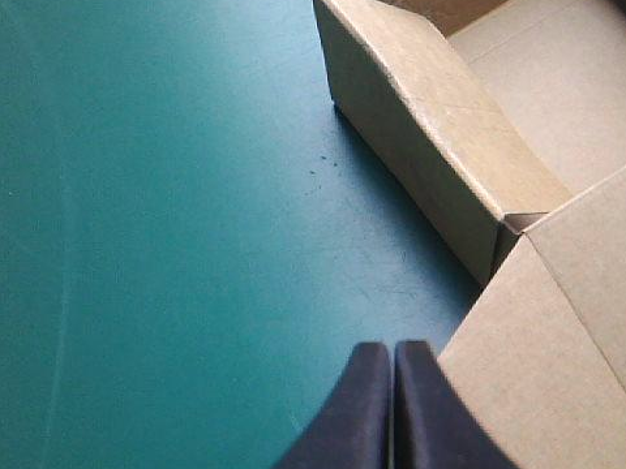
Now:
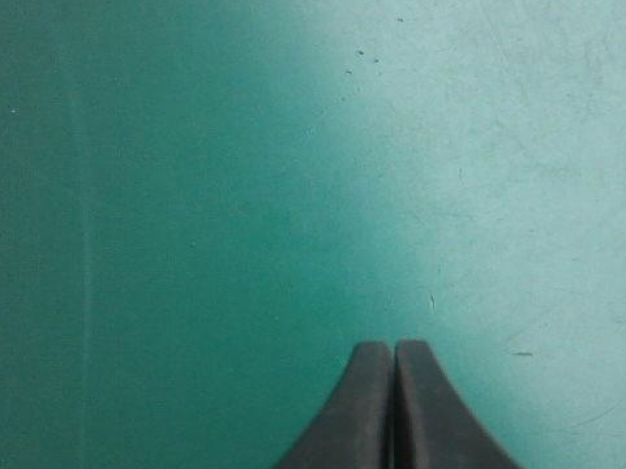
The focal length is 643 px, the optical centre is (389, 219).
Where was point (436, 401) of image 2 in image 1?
on the gripper
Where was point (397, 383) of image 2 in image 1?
on the gripper
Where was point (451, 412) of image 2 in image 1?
on the gripper
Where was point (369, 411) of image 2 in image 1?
on the gripper
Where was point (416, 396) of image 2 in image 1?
on the gripper
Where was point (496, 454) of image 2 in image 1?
on the gripper
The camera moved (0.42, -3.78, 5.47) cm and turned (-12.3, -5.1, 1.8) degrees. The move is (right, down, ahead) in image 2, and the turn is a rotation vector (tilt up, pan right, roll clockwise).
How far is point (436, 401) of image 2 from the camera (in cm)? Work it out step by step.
Same point in image 1: it moves with the camera, so can't triangulate
Depth: about 9.3 cm
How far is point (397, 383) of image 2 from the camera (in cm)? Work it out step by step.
Same point in image 1: it moves with the camera, so can't triangulate
Depth: about 10.0 cm
